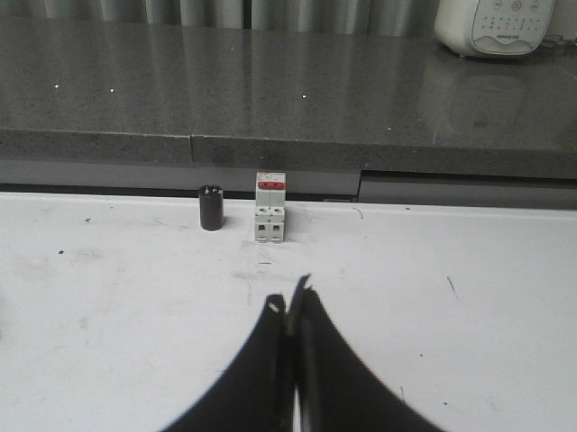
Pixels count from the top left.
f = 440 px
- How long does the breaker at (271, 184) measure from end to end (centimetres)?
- 8.2 cm
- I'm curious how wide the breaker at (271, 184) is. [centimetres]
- 3.3 cm
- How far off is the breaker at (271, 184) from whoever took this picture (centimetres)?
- 51.9 cm
